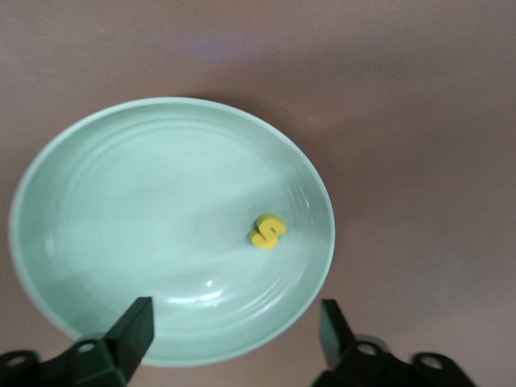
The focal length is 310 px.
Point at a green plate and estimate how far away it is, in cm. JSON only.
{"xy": [97, 201], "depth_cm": 19.9}
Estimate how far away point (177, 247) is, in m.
0.22
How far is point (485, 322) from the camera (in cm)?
30.5
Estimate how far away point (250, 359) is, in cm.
28.0
